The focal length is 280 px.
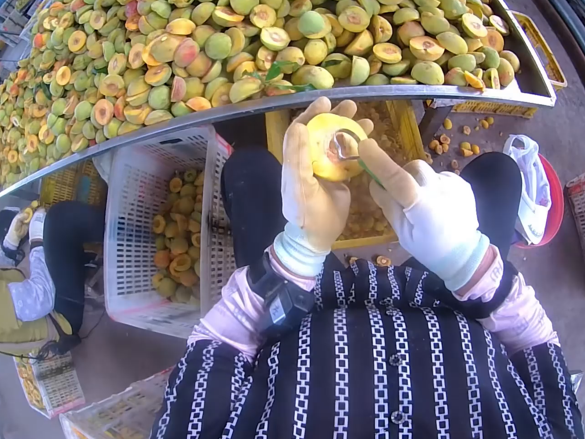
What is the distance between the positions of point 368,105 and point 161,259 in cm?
88.0

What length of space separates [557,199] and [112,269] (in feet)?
4.222

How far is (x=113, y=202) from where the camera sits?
71.2 cm

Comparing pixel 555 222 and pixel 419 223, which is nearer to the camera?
pixel 419 223

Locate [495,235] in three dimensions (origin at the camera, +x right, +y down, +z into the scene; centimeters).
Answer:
(32.9, 2.5, 36.5)

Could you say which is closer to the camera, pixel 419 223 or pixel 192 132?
pixel 419 223

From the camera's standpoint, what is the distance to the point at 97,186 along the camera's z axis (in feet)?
3.079

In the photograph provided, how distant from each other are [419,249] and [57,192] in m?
1.457

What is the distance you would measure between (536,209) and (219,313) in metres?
0.678

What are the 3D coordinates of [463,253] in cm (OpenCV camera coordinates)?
(15.5, 3.0, 21.7)

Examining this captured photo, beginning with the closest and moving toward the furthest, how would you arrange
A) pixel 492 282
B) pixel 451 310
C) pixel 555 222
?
pixel 492 282
pixel 451 310
pixel 555 222

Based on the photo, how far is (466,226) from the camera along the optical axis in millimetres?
218

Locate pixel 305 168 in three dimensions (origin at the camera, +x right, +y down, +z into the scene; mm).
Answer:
(11, -45, 241)

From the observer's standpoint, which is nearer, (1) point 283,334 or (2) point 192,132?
(1) point 283,334

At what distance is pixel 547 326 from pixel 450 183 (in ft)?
0.721

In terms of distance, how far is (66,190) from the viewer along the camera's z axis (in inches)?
41.34

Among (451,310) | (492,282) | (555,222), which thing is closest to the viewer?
(492,282)

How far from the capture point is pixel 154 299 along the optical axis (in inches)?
33.98

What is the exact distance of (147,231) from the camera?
893 mm

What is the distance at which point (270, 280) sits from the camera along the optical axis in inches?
11.20

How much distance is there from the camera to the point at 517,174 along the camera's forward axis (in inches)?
14.25

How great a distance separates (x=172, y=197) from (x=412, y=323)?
3.063 feet

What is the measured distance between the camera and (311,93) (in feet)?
1.468
